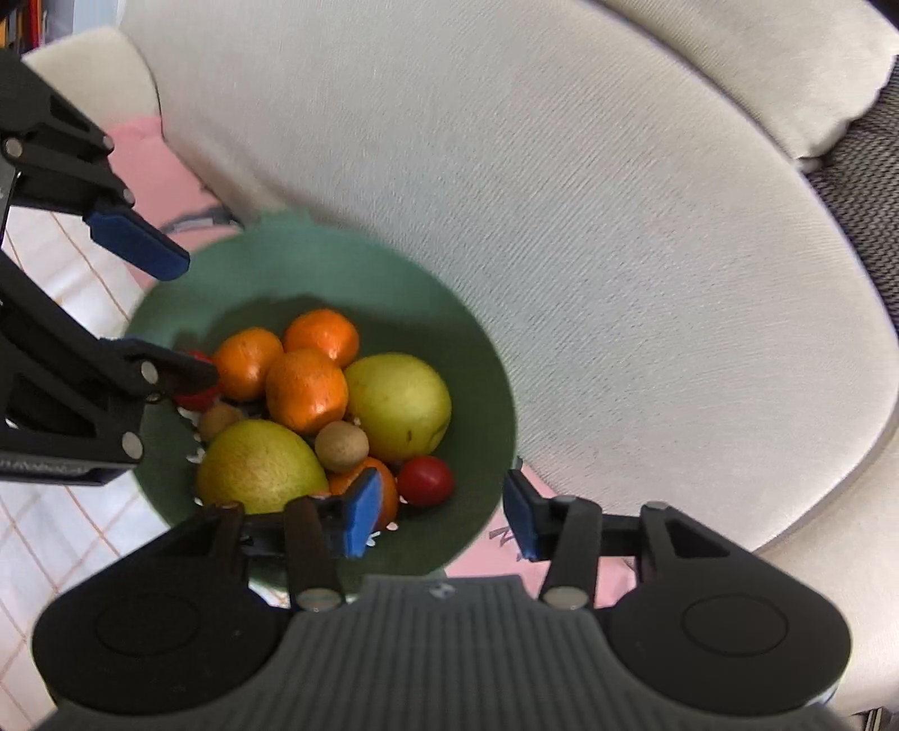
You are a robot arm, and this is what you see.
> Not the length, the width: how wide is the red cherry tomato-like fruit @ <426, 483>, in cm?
about 2.9 centimetres
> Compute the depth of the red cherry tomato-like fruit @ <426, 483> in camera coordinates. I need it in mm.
about 208 millimetres
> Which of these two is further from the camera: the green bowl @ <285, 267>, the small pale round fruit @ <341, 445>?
the green bowl
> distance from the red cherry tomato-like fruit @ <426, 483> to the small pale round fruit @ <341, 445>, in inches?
about 1.9 inches
